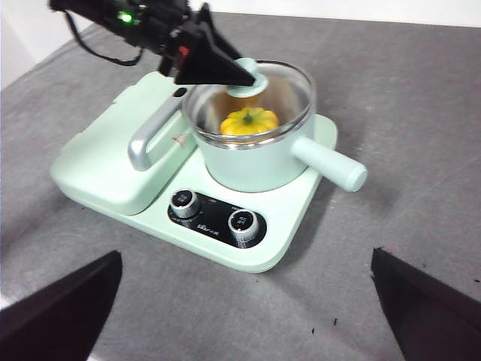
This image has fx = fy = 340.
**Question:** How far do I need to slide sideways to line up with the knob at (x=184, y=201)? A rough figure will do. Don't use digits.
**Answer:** Left by eight centimetres.

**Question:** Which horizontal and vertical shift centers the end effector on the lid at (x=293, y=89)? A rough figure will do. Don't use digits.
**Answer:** Right by six centimetres / up by two centimetres.

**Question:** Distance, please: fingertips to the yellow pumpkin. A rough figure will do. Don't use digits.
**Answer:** Thirty-three centimetres.

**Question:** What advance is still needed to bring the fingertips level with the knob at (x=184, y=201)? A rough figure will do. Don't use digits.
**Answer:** Twenty-seven centimetres.

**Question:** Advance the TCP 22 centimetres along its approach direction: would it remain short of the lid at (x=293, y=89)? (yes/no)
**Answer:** Yes.

